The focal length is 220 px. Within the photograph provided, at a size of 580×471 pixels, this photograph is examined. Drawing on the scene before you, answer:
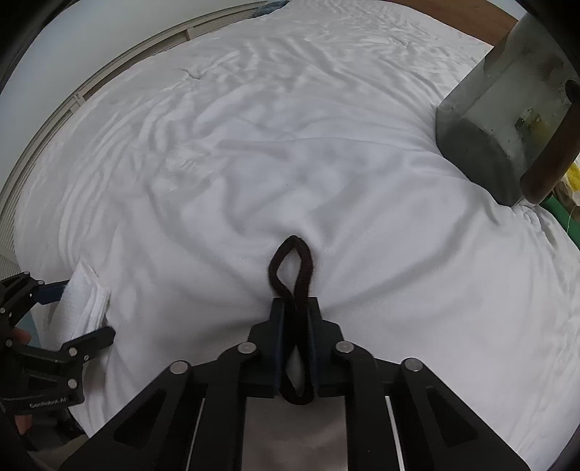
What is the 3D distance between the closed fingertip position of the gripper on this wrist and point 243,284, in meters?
0.035

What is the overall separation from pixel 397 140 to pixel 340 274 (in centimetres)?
14.3

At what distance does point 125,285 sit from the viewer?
0.141 metres

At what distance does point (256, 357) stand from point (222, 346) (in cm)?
5.9

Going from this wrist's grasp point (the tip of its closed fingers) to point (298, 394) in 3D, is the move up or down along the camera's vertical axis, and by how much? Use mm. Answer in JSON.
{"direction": "down", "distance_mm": 44}

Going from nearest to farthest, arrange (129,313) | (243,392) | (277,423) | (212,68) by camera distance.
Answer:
(243,392)
(277,423)
(129,313)
(212,68)

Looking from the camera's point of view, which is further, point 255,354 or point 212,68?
point 212,68

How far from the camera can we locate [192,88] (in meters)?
0.252

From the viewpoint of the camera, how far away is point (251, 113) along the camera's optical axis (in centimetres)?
20.7

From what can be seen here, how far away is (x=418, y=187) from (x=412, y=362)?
0.451 ft

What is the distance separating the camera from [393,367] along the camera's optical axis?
67mm

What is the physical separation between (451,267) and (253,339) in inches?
5.14

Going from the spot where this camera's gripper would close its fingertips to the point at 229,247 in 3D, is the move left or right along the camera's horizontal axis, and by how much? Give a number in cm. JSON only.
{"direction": "left", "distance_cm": 4.3}

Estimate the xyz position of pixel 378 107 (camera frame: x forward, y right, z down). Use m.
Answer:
(0.201, 0.097, -0.157)

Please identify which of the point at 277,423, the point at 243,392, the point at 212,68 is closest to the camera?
the point at 243,392

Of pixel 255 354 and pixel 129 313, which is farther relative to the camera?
pixel 129 313

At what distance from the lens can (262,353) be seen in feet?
0.254

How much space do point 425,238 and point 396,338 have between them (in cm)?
7.0

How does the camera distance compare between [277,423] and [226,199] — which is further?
[226,199]

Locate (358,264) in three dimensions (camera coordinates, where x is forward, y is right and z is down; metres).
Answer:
(0.132, 0.040, 0.010)

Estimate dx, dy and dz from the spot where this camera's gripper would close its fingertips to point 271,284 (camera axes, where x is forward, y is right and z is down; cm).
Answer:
(0.2, -1.3, -1.5)

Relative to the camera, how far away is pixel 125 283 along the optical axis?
14.1 cm

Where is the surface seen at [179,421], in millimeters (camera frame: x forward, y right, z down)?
(43, -32, 50)

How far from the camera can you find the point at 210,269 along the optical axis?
0.460ft

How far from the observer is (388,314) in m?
0.117

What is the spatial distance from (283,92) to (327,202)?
17.3 centimetres

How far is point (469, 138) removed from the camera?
0.147 meters
